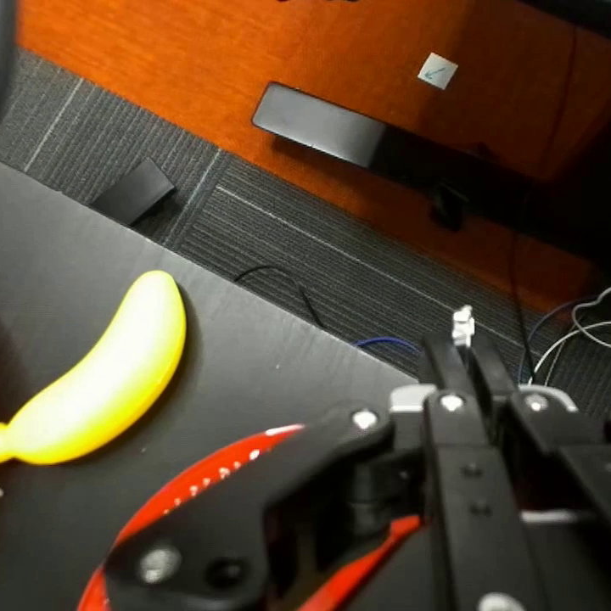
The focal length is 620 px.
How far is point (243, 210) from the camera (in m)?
1.084
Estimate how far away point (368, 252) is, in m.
1.056
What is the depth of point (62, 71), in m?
1.138
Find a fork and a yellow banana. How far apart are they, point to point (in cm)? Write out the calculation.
Fork: at (462, 327), depth ≈ 16.6 cm
Yellow banana: at (90, 387), depth ≈ 23.1 cm
Gap across the image ≈ 12.8 cm
Depth gap = 23.1 - 16.6 = 6.5 cm
Total distance = √(gap across the image² + depth gap²) = √(12.8² + 6.5²) = 14.4 cm
